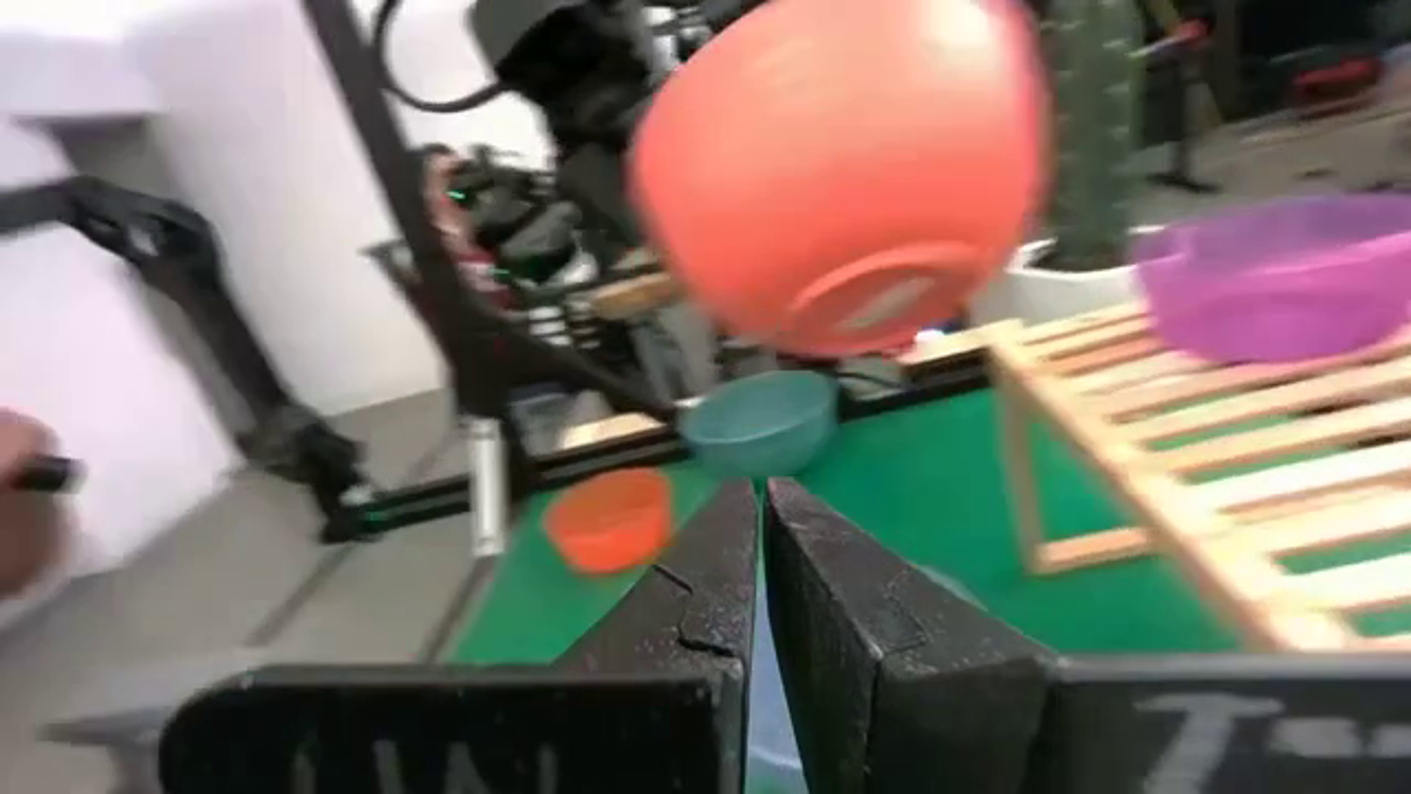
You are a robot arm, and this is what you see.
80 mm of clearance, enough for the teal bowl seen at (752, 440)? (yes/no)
No
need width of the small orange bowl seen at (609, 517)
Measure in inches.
~4.2 in
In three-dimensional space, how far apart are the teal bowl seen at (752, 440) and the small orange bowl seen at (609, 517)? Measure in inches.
~6.0 in
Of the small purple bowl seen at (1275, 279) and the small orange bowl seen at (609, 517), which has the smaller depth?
The small purple bowl
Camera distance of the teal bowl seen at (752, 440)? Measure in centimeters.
~61.6 cm
